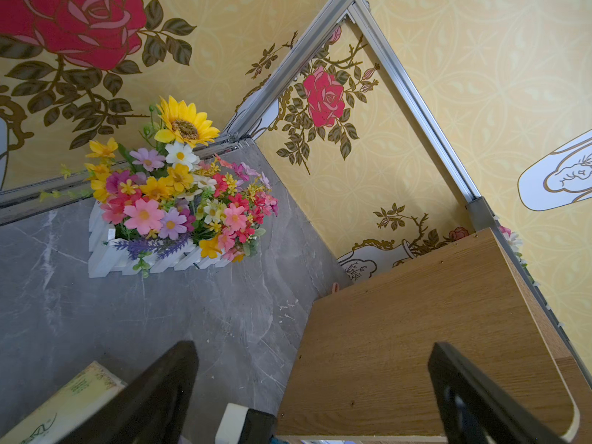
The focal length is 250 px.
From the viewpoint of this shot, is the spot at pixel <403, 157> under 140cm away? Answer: Yes.
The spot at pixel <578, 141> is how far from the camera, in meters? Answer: ~0.444m.
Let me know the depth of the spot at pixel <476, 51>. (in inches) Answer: ~17.8in.
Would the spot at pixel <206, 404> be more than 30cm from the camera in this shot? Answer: Yes.
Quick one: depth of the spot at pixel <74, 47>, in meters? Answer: ~0.256m.
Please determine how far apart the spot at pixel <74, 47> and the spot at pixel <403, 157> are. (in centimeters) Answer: ~59.0cm.
